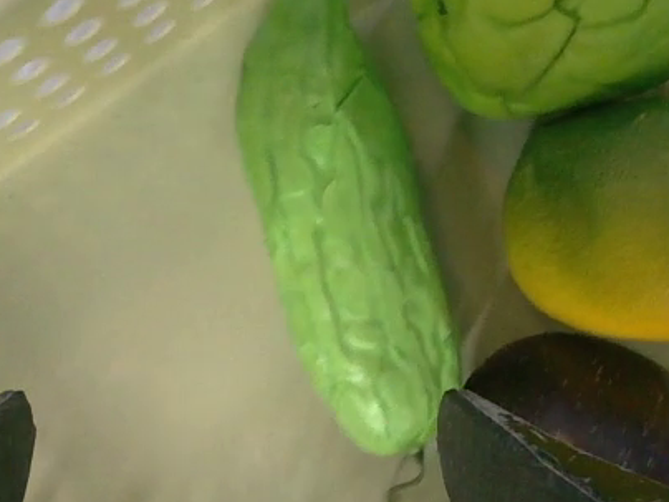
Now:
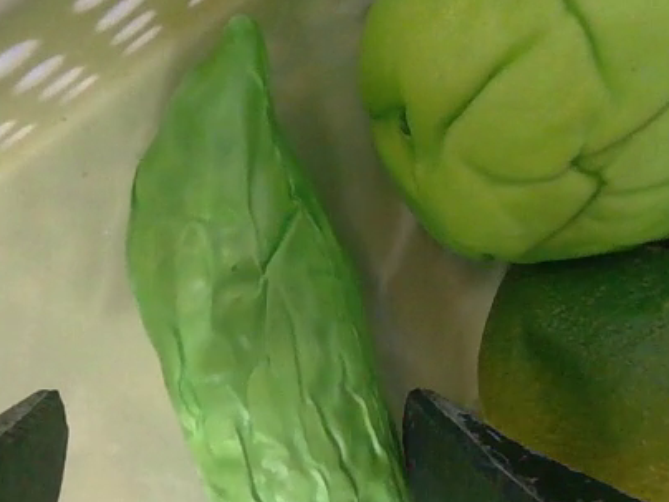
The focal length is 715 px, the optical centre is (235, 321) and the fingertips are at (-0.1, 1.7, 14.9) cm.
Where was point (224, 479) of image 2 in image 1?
[301, 282]
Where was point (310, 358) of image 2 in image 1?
[370, 180]
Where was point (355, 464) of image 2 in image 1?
[404, 270]
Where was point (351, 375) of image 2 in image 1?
[402, 202]
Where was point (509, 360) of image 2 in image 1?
[524, 190]
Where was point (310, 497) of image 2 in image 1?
[368, 291]
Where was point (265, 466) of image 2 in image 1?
[335, 264]
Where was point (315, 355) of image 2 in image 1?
[374, 179]
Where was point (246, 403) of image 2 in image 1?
[321, 211]
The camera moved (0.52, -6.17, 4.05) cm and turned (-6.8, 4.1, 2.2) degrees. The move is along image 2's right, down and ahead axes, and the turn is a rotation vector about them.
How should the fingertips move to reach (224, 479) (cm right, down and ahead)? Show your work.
Same point in image 1: (301, 282)
Lens distortion: small
Without the rotation = (301, 282) rotated by (6.8, -4.1, -2.2) degrees = (247, 195)
Shift in y = 195 - 479 = -284 px
Pixels from centre = 195 - 321 = -126 px
Depth = (focal length * move down - pixels from centre * move ahead) / shift = (715 * (-6.17) - (-126) * 4.05) / (-284) = (-4411.55 - (-510.3)) / (-284) = -3901.25 / (-284) = 13.7 cm
Right of the camera = (x - centre x) * depth / focal length = (224 - 235) * 13.7 / 715 = -0.2 cm
Down from the camera = (y - centre y) * depth / focal length = (479 - 321) * 13.7 / 715 = 3.0 cm
From the fingertips = (right, down, depth) - fingertips = (-0.2, 3.0, 13.7) - (-0.1, 1.7, 14.9) = (-0.1, 1.3, -1.2) cm
Between the fingers? yes
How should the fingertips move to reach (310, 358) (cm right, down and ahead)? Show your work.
Same point in image 1: (370, 180)
Lens distortion: small
Without the rotation = (370, 180) rotated by (6.8, -4.1, -2.2) degrees = (314, 87)
Shift in y = 87 - 358 = -271 px
Pixels from centre = 87 - 321 = -234 px
Depth = (focal length * move down - pixels from centre * move ahead) / shift = (715 * (-6.17) - (-234) * 4.05) / (-271) = (-4411.55 - (-947.7)) / (-271) = -3463.85 / (-271) = 12.8 cm
Right of the camera = (x - centre x) * depth / focal length = (310 - 235) * 12.8 / 715 = 1.3 cm
Down from the camera = (y - centre y) * depth / focal length = (358 - 321) * 12.8 / 715 = 0.7 cm
From the fingertips = (right, down, depth) - fingertips = (1.3, 0.7, 12.8) - (-0.1, 1.7, 14.9) = (1.4, -1.0, -2.1) cm
Between the fingers? no
